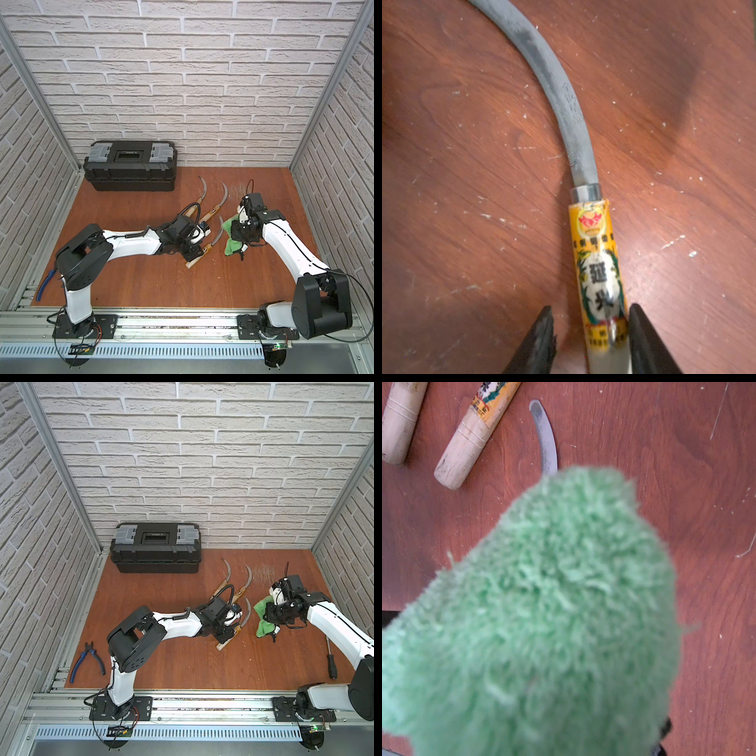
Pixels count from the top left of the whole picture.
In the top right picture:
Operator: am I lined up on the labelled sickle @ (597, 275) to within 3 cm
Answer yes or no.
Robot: yes
